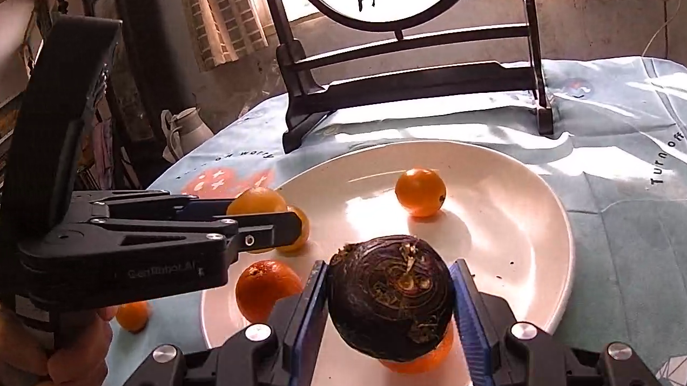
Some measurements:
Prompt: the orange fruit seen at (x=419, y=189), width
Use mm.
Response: 39 millimetres

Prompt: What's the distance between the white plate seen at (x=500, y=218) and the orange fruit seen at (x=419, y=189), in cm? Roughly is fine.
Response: 6 centimetres

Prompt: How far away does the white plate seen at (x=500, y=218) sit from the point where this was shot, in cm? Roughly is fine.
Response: 24 centimetres

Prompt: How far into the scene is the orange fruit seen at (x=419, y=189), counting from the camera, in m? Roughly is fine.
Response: 0.25 metres

